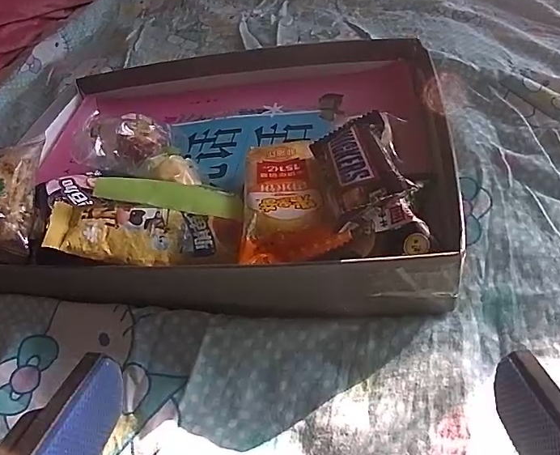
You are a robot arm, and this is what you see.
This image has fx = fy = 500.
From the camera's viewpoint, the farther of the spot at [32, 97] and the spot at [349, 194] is the spot at [32, 97].
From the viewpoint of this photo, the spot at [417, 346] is 20.8 cm away.
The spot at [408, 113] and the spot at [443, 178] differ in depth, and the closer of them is the spot at [443, 178].
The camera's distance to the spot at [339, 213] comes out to 21.4 cm.
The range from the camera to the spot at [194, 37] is 51.3 cm.
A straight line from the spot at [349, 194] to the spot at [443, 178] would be 6.2 cm long.
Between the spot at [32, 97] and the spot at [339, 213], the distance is 42.5 cm.
